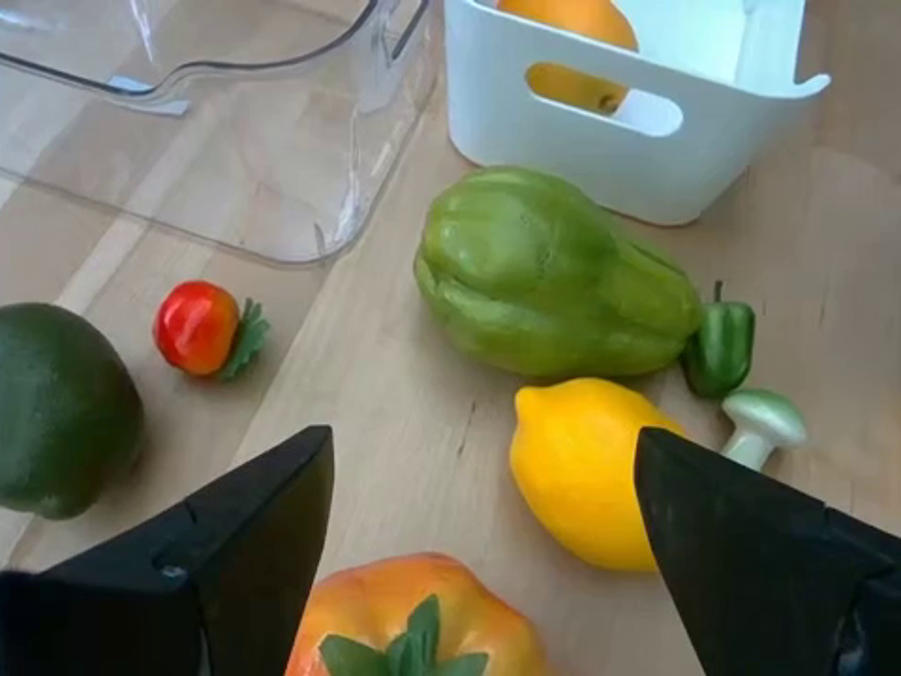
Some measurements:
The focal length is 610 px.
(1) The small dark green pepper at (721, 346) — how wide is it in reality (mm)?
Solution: 22 mm.
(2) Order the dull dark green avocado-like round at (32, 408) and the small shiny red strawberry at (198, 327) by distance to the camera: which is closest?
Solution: The dull dark green avocado-like round.
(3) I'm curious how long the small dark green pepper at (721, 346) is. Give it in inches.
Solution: 1.5 in.
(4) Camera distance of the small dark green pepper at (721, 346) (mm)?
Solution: 219 mm.
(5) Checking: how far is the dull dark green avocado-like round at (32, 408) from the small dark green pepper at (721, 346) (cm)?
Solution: 22.4 cm.
